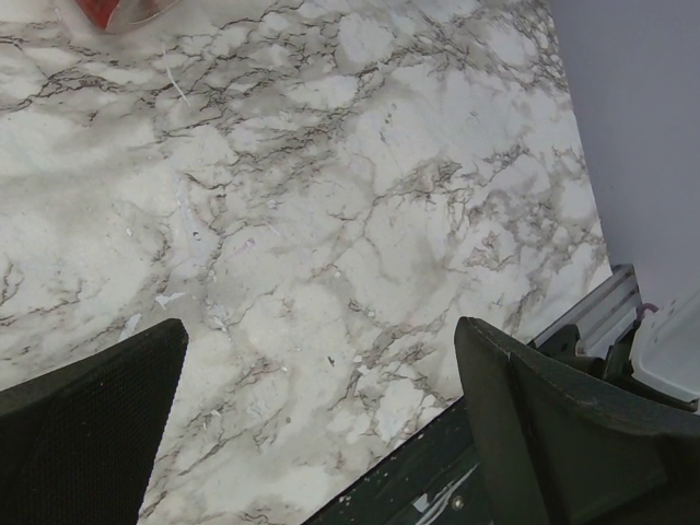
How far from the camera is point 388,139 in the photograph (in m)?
0.418

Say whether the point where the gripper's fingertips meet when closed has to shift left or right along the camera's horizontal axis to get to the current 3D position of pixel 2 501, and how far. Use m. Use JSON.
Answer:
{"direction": "left", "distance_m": 0.039}

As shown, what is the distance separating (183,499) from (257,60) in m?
0.292

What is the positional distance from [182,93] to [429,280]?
0.835ft

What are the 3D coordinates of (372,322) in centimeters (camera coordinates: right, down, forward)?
(1.8, 4.8, 38.2)

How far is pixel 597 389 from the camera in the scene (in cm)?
9.0

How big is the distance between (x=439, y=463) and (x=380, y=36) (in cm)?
38.1

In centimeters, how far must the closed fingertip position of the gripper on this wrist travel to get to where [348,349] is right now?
22.0

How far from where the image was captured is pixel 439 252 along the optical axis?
1.463 ft

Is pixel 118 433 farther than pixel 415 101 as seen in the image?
No

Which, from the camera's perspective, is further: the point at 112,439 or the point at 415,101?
the point at 415,101

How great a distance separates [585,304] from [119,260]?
57.2 cm

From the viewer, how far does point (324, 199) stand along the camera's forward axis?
1.195 feet

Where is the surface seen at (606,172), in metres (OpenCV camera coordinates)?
(0.375, -0.132, 0.697)

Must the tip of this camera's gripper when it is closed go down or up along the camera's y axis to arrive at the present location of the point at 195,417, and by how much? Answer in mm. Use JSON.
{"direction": "down", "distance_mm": 73}

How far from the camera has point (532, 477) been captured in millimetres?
96

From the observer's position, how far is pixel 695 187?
632mm

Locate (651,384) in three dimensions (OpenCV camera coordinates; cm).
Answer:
(25.8, 10.5, 40.6)

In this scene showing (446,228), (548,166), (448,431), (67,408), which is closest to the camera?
(67,408)

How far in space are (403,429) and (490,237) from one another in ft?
0.734

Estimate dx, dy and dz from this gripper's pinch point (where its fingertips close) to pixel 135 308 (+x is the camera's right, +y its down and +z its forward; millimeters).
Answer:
(-113, 6, 118)

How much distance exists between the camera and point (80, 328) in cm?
24.8

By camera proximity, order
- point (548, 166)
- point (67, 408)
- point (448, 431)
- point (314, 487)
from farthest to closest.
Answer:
point (548, 166) → point (448, 431) → point (314, 487) → point (67, 408)

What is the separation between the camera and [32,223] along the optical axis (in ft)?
0.783

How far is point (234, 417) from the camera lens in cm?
29.8

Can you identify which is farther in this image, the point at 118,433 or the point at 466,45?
the point at 466,45

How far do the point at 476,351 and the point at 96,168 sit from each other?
9.15 inches
